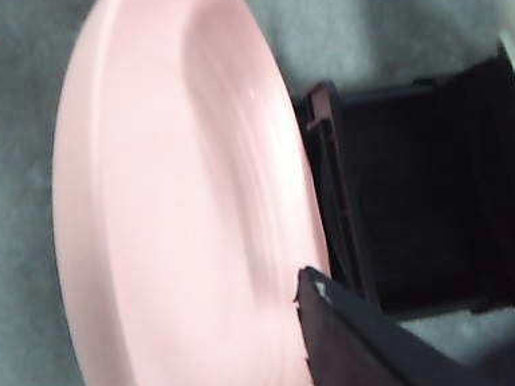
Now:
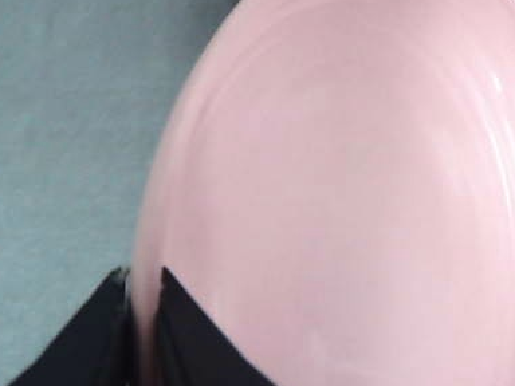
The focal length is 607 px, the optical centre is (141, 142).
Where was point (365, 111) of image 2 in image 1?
[81, 249]
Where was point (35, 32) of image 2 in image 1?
out of view
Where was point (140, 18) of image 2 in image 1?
out of view
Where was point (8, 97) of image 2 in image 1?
out of view
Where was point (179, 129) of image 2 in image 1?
moved
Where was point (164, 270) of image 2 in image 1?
on the gripper
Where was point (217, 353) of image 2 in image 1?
on the gripper
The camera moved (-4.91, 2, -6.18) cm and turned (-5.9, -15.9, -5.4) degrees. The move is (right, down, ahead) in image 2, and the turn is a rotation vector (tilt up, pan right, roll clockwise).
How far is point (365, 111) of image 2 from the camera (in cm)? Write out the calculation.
In image 1: (81, 249)
Lens distortion: small
With the camera's turn undone = (81, 249) rotated by (5.9, 15.9, 5.4) degrees = (243, 188)
Shift in x = 243 − 365 = -122 px
Pixels from centre = 243 − 141 = 102 px
Depth = (focal length × move right − pixels from centre × move ahead) ÷ shift = (607 × (-4.91) − 102 × (-6.18)) ÷ (-122) = (-2980.37 − (-630.36)) ÷ (-122) = -2350.01 ÷ (-122) = 19.3 cm
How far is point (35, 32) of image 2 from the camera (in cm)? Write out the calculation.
In image 1: out of view, so can't triangulate
Estimated depth ≈ 40.0 cm
